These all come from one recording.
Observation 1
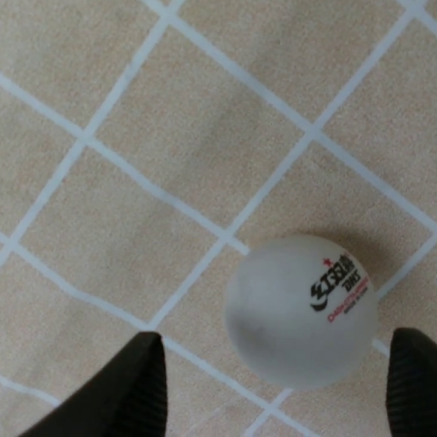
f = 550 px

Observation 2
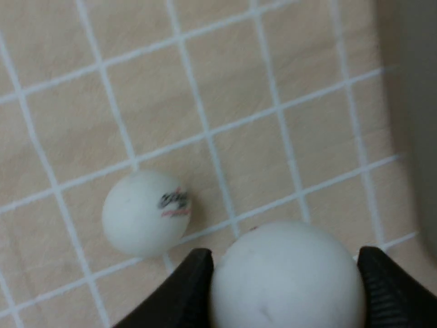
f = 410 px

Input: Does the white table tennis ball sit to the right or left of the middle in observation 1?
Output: right
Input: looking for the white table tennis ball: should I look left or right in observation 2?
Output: left
